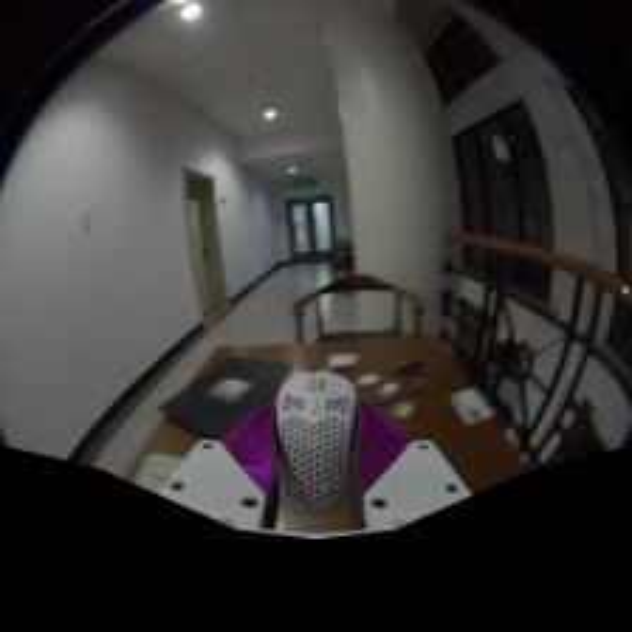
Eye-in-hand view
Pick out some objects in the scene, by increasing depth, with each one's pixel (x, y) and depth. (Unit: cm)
light green object: [153, 472]; 29.8 cm
white card: [472, 407]; 41.1 cm
black laptop: [221, 399]; 51.2 cm
wooden chair: [354, 280]; 141.7 cm
glass double door: [308, 221]; 678.5 cm

